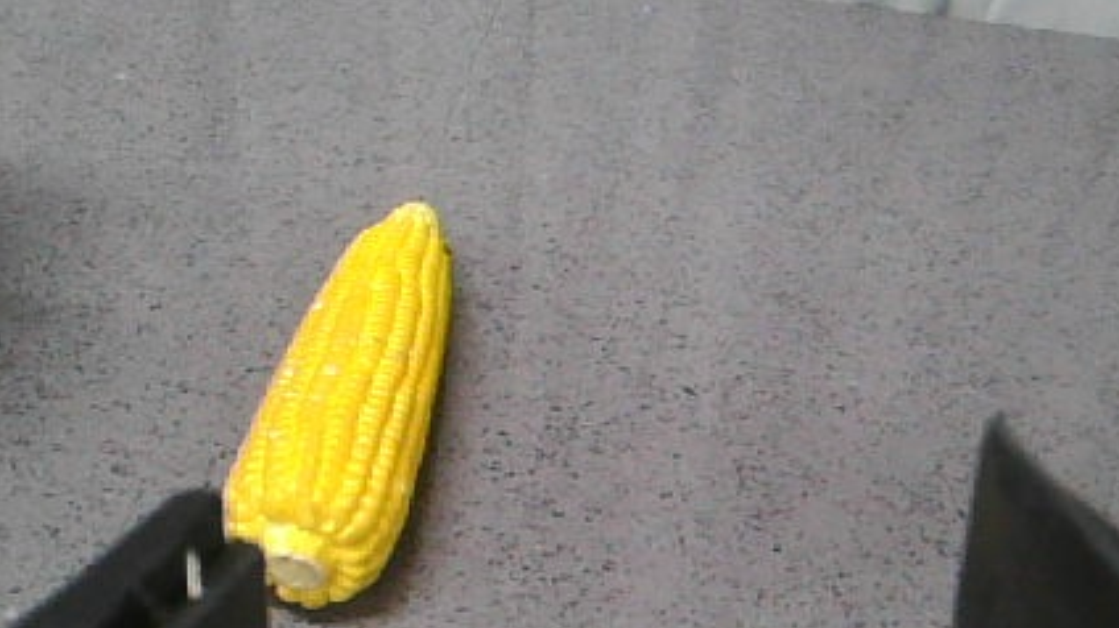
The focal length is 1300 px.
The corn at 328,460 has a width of 4.9 cm.
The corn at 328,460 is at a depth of 36.5 cm.
